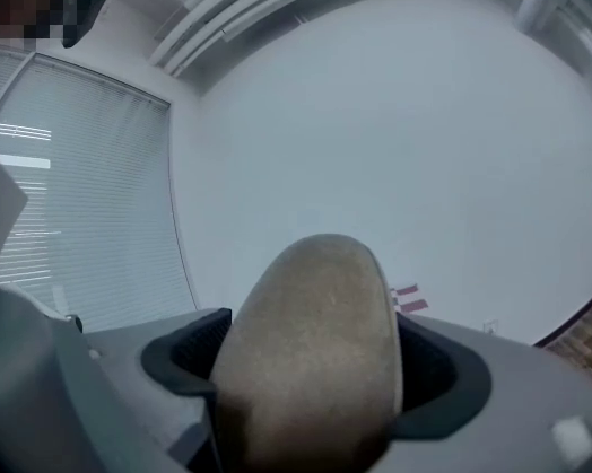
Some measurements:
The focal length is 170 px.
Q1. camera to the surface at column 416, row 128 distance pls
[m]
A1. It's about 0.508m away.

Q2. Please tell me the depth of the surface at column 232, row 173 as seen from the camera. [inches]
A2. About 34.4in.

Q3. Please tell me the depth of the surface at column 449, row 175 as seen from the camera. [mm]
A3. Maybe 487mm.

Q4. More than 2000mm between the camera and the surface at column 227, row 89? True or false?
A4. false

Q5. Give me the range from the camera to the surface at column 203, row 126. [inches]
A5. It's 36.7in away.

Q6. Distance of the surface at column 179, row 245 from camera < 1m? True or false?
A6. true

